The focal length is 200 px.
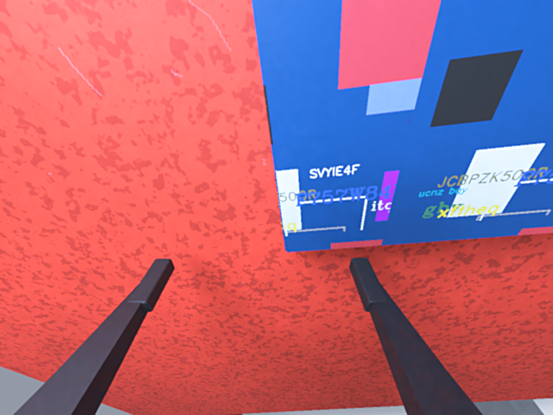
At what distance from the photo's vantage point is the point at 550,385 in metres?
0.279

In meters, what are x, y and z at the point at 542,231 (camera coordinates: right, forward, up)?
(0.129, 0.098, -0.012)

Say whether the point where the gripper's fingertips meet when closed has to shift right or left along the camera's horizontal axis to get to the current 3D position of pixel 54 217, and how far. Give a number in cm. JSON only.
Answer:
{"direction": "left", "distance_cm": 12.3}

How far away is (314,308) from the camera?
0.174m

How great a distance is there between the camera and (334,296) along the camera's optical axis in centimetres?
16.4

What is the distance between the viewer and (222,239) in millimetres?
129

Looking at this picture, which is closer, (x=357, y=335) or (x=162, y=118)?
(x=162, y=118)

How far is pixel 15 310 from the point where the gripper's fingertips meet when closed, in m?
0.244

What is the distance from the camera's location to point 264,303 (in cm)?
17.0

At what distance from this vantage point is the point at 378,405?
0.348m

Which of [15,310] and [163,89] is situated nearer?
[163,89]

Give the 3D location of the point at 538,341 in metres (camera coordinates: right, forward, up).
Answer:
(0.265, 0.204, -0.135)

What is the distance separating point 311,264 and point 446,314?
14.0 centimetres

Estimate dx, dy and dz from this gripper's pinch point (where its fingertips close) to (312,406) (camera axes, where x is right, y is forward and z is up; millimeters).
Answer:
(72, 242, -319)

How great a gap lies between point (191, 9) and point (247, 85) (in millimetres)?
28

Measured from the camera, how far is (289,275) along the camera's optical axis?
0.149 m

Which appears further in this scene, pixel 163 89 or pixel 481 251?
pixel 481 251

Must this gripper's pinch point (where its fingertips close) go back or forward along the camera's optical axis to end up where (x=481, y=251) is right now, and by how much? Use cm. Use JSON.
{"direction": "forward", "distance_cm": 1.8}

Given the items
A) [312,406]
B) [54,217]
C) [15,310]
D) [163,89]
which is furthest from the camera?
[312,406]

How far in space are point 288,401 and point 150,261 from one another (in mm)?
365

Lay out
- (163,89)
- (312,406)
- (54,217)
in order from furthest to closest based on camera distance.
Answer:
(312,406)
(54,217)
(163,89)

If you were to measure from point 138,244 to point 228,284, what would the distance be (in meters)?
0.068

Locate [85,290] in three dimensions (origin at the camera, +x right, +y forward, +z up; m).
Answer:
(-0.154, 0.163, -0.067)

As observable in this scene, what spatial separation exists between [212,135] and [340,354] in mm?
262

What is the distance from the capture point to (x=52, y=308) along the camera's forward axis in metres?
0.179

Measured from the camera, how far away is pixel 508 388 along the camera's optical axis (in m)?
0.289

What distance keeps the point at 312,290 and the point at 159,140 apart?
143 millimetres
